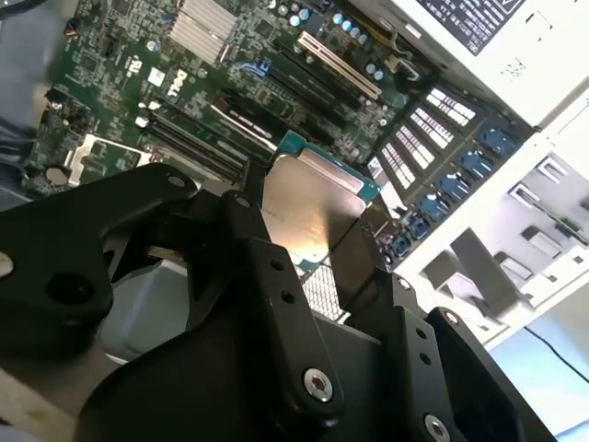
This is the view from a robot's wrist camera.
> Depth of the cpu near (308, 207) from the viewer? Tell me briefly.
The camera is separated from the cpu near (308, 207) by 0.149 metres.
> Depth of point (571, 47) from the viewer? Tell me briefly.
The camera is separated from point (571, 47) by 0.187 metres.
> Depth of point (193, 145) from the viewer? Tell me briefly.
The camera is separated from point (193, 145) by 0.359 metres.
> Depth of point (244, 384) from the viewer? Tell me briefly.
The camera is separated from point (244, 384) by 0.066 metres.
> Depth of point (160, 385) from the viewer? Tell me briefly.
The camera is separated from point (160, 385) by 0.059 metres.
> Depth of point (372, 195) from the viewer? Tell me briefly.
The camera is separated from point (372, 195) by 0.149 metres.
